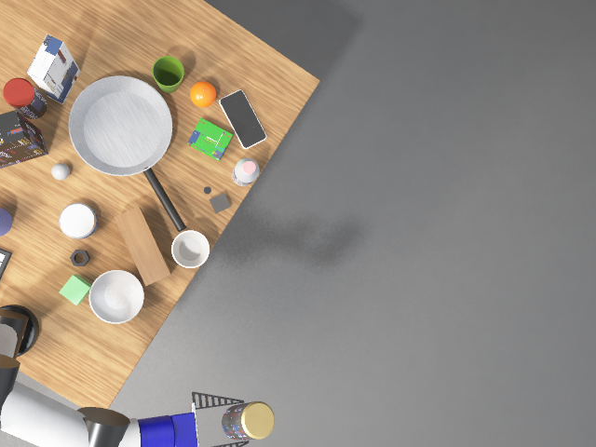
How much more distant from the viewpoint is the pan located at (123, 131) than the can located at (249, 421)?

roughly 0.34 m

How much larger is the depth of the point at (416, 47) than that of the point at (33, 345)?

roughly 1.11 m

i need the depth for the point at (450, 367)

roughly 2.37 m

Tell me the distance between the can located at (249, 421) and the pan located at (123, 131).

roughly 0.75 m

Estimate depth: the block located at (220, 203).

roughly 1.39 m

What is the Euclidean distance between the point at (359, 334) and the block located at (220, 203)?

roughly 1.13 m

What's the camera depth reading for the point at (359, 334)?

roughly 2.31 m

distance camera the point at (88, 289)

roughly 1.29 m

